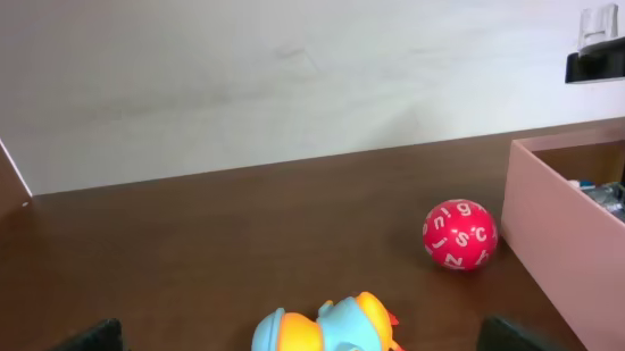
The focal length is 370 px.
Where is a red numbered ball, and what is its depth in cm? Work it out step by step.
Location: (459, 227)
Edges: (460, 200), (460, 269)
Apparent span = 269 - 200 = 69 px
Actual span ≈ 6.2 cm
Depth = focal length · actual span / apparent span = 370 · 6.2 / 69 = 33.2 cm
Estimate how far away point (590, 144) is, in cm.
32.5
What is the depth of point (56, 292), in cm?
41.2
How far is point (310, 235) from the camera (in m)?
0.433
